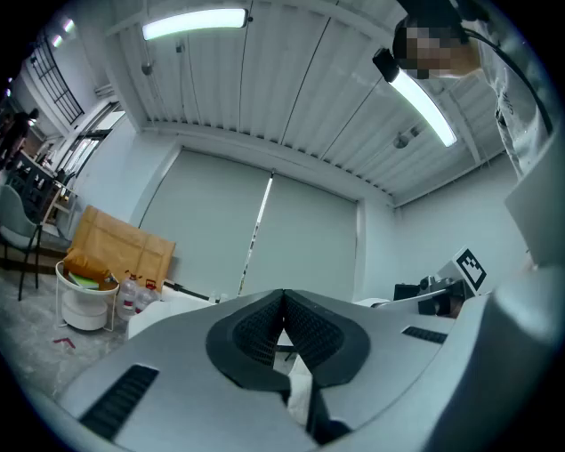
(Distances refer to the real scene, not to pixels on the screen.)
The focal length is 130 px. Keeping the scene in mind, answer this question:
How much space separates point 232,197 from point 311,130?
63.82 inches

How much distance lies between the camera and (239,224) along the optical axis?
1.94 m

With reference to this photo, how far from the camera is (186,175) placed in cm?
191.9

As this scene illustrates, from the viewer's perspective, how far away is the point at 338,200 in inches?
99.31

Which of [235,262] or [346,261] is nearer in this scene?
[235,262]

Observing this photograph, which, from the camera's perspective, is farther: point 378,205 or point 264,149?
point 378,205

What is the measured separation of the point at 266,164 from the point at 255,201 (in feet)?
2.42

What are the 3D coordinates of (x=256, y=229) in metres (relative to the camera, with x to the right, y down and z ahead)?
(-0.388, 0.047, 1.992)

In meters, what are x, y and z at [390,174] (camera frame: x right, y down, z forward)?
(2.087, -0.989, 2.105)

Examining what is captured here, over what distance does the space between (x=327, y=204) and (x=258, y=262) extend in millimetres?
1614

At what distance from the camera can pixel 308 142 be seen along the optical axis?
2007 millimetres

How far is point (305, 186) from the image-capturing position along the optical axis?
2.41m

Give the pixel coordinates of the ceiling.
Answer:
[290, 79]

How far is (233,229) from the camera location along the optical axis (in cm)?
190.4

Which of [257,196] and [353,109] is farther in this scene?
[257,196]

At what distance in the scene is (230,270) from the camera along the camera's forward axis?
1.74 m

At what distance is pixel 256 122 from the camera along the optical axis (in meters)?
1.79

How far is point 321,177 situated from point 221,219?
185.6 cm
